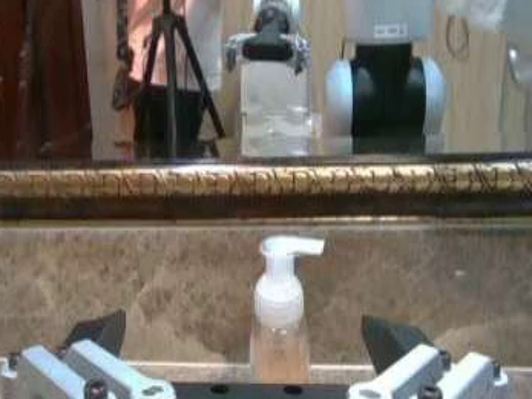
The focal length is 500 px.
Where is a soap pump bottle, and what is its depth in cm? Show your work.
Position in the image: (279, 336)
Opposite edges: (255, 307), (303, 312)
Size in the image = √((303 - 255)² + (312 - 307)²) = 48 px
Actual size ≈ 3.9 cm
Depth = focal length · actual size / size in the image = 500 · 3.9 / 48 = 40.6 cm
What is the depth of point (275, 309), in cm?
38.9
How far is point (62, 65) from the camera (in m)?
1.799
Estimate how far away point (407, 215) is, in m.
0.468
